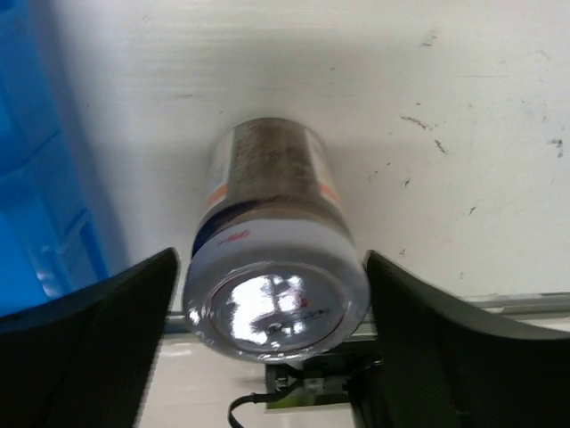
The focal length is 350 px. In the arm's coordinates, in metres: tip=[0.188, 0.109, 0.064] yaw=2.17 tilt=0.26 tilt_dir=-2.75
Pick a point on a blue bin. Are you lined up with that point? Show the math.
Blue bin: pixel (50, 250)
Going straight down, the gripper lands at: (270, 258)
Offset right in the picture ≈ -0.091 m
Offset up in the picture ≈ 0.007 m
Picture right, in the arm's axes = (cos(yaw), sin(yaw)) = (cos(2.17), sin(2.17)) = (-0.564, 0.826)
Picture up, in the arm's axes = (-sin(yaw), cos(yaw)) = (-0.826, -0.564)
Move = offset right × picture right + offset up × picture up = -0.091 × (-0.564, 0.826) + 0.007 × (-0.826, -0.564) = (0.046, -0.079) m
New position = tip + move = (0.188, 0.109) + (0.046, -0.079) = (0.234, 0.030) m
Length of the move = √(0.046² + (-0.079)²) = 0.091 m
Lined up (within 0.02 m)? 0.091 ≥ 0.02, so no
